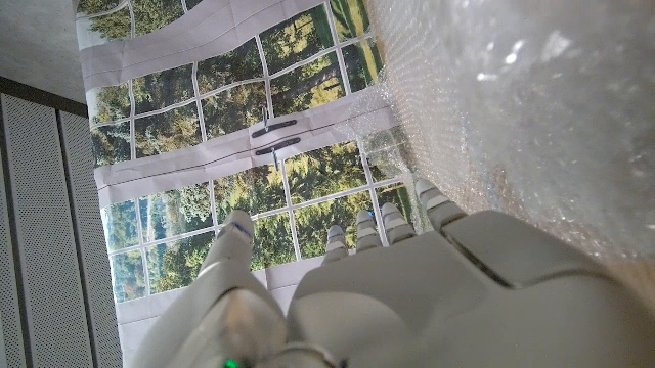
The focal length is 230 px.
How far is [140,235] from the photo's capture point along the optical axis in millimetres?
581

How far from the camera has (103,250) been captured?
1193 mm

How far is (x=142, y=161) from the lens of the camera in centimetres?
60.9

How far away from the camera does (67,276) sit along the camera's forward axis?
104.0 cm

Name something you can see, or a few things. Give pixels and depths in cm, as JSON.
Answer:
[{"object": "wrap", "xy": [512, 112], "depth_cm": 13.5}]

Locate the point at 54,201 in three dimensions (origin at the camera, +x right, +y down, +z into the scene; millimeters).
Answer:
(-1263, 53, 1074)

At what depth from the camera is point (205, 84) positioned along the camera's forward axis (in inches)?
24.59

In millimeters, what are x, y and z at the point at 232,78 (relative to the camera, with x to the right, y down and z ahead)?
(-241, -276, 613)

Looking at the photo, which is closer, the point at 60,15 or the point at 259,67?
the point at 259,67

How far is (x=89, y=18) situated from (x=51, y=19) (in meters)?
0.35

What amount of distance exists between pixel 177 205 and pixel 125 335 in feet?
1.02

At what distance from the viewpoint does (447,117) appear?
24.8 cm

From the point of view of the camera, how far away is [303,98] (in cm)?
57.6

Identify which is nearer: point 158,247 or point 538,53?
point 538,53

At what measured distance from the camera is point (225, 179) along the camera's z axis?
588mm

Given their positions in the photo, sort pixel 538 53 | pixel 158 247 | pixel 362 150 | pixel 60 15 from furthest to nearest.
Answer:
pixel 60 15 → pixel 158 247 → pixel 362 150 → pixel 538 53

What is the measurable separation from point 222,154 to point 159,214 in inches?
8.39

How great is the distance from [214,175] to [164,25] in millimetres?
482
